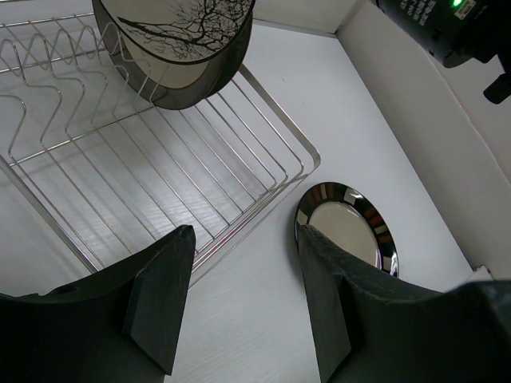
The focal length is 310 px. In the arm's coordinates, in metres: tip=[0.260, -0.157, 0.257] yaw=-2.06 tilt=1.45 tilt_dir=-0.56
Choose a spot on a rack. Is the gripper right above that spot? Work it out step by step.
Rack: at (116, 169)
Going straight down, the gripper lands at: (144, 314)
Gap right in the image ≈ -0.064 m
Gap up in the image ≈ 0.163 m
Image right, in the arm's axes = (cos(yaw), sin(yaw)) = (cos(-2.06), sin(-2.06)) = (-0.470, -0.883)
Image up, in the arm's axes = (-sin(yaw), cos(yaw)) = (0.883, -0.470)
Move = gap right · image right + gap up · image up = -0.064 · (-0.470, -0.883) + 0.163 · (0.883, -0.470) = (0.174, -0.020) m
Target = tip + move = (0.260, -0.157) + (0.174, -0.020) = (0.434, -0.177) m
Distance to move = √(0.174² + (-0.020)²) = 0.175 m
Lined up (within 0.02 m)? 0.175 ≥ 0.02, so no
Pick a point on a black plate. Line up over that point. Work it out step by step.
Black plate: at (323, 193)
Going straight down, the gripper lands at: (144, 314)
Gap right in the image ≈ 0.258 m
Gap up in the image ≈ 0.217 m
Image right, in the arm's axes = (cos(yaw), sin(yaw)) = (cos(-2.06), sin(-2.06)) = (-0.470, -0.883)
Image up, in the arm's axes = (-sin(yaw), cos(yaw)) = (0.883, -0.470)
Move = gap right · image right + gap up · image up = 0.258 · (-0.470, -0.883) + 0.217 · (0.883, -0.470) = (0.070, -0.330) m
Target = tip + move = (0.260, -0.157) + (0.070, -0.330) = (0.330, -0.487) m
Distance to move = √(0.070² + (-0.330)²) = 0.337 m
Lined up already (within 0.02 m)? 0.337 ≥ 0.02, so no
